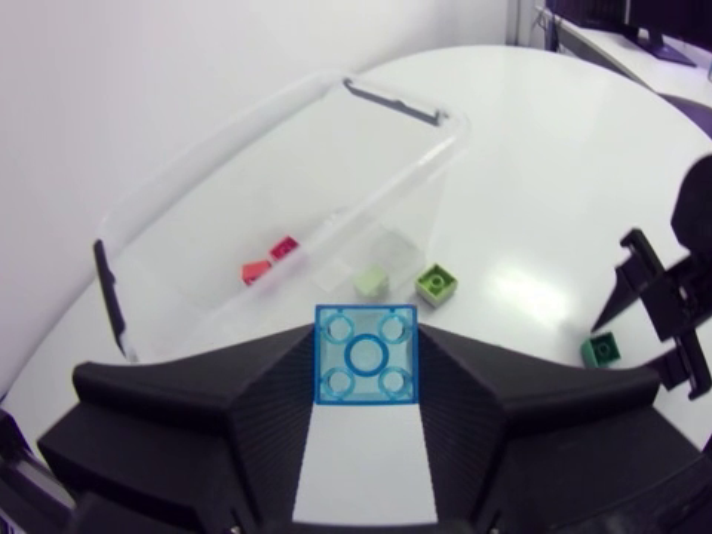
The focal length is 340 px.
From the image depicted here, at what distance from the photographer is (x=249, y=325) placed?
16.6 centimetres

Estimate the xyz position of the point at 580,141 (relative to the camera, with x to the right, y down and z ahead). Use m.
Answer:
(0.377, -0.204, 0.443)

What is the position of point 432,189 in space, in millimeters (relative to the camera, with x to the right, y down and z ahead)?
(62, -63, 262)

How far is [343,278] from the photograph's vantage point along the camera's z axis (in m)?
0.256

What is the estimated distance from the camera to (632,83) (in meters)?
0.545

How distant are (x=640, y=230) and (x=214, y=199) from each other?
0.396 metres

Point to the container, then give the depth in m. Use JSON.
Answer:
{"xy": [202, 177], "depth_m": 0.281}

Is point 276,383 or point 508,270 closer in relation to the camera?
point 276,383

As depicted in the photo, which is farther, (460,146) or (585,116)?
(585,116)

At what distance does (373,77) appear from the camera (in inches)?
25.34

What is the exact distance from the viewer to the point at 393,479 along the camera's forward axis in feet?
0.820

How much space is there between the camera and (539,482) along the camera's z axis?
0.036 meters

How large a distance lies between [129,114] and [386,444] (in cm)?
53.2

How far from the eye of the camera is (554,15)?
85.2 cm

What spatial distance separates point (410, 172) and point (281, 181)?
18.8 cm

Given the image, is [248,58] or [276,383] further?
[248,58]

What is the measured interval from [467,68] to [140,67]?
2.116ft

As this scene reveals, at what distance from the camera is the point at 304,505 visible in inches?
9.68
